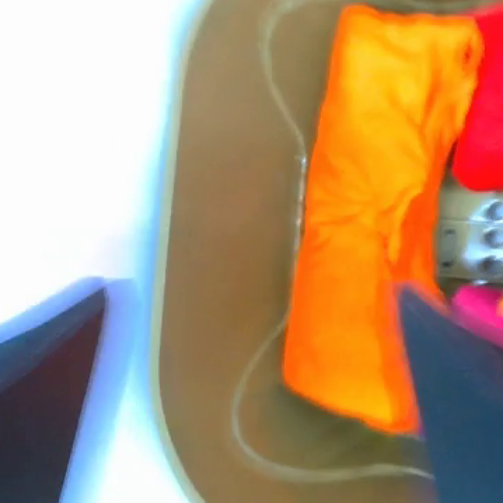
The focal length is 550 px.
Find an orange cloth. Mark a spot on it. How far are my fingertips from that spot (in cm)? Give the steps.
Where the fingertips would meet: at (251, 291), depth ~ 14.9 cm
Orange cloth: at (404, 69), depth ~ 26.8 cm
Forward = object depth - fingertip depth = 26.8 - 14.9 = 11.9 cm
Right of the fingertips ~ 6.9 cm
Down from the fingertips ~ -9.4 cm
Distance = sqrt(forward**2 + right**2 + down**2) = sqrt(11.9**2 + 6.9**2 + (-9.4)**2) = 16.7 cm
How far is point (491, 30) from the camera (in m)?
0.272
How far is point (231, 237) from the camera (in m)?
0.291
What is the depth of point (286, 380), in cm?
29.2
